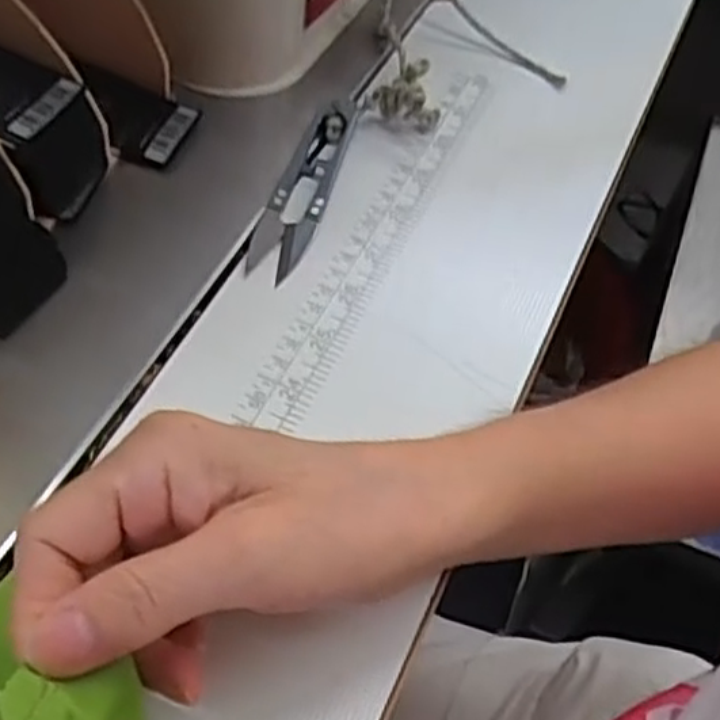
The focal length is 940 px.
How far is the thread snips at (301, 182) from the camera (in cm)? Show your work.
Edges: (337, 101), (251, 272)
Actual span ≈ 7.8 cm
Apparent span = √((337 − 251)² + (272 − 101)²) = 191 px
Distance = focal length × actual span ÷ apparent span = 940 × 7.8 ÷ 191 = 38.4 cm
